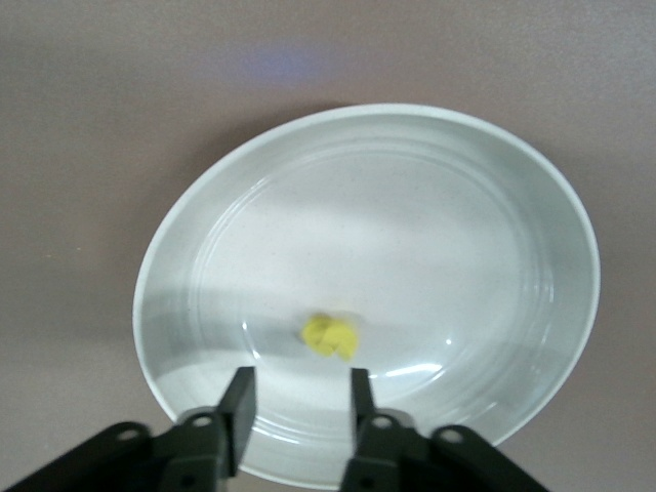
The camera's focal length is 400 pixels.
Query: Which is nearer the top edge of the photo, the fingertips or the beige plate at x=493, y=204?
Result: the beige plate at x=493, y=204
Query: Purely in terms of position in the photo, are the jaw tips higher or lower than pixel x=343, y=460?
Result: higher
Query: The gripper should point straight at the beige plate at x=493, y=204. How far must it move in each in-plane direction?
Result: 0.079 meters right, 0.077 meters up
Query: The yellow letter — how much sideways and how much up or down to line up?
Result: 0.011 meters right, 0.016 meters up
